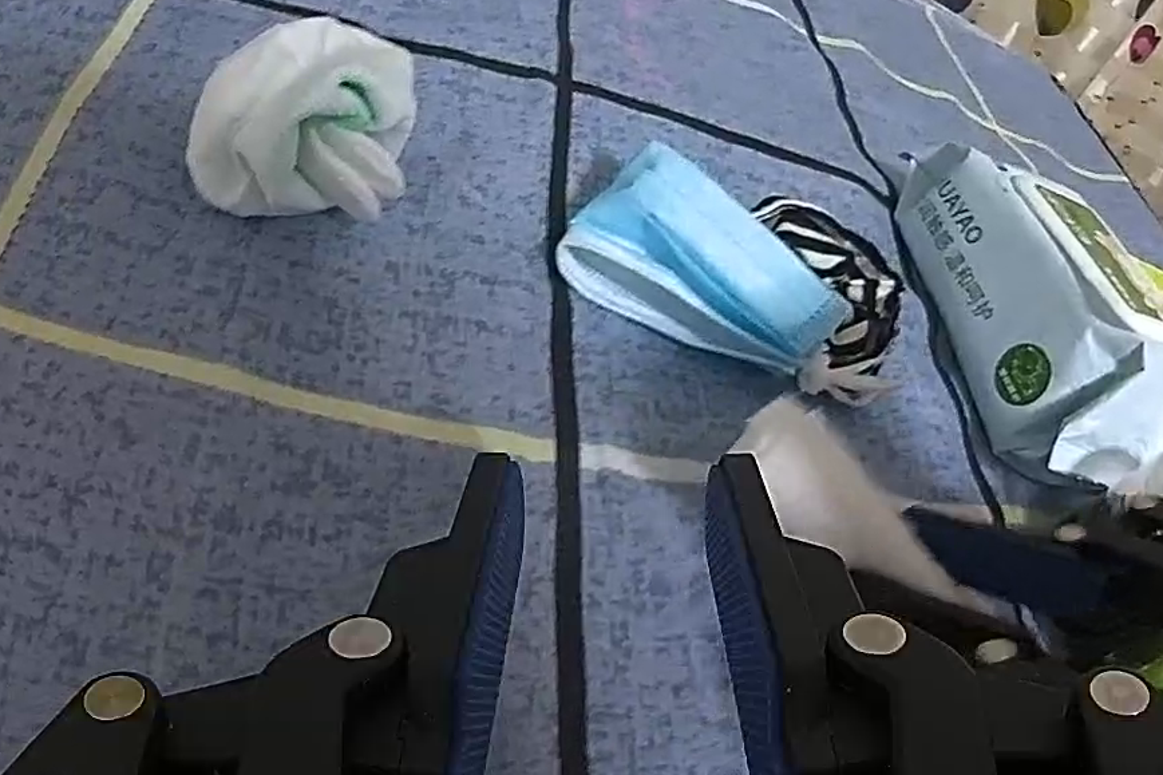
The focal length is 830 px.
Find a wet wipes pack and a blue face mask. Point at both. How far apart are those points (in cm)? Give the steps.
Wet wipes pack: at (1068, 347), depth ≈ 27.2 cm
Blue face mask: at (660, 250), depth ≈ 25.3 cm
Offset across the image ≈ 16.0 cm
Depth offset = 27.2 − 25.3 = 1.9 cm
Distance = √(offset across the image² + depth offset²) = √(16.0² + 1.9²) = 16.1 cm
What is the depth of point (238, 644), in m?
0.15
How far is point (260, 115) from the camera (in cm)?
19.8
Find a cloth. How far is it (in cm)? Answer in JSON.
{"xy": [303, 118], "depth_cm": 19.9}
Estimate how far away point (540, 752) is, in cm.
15.8
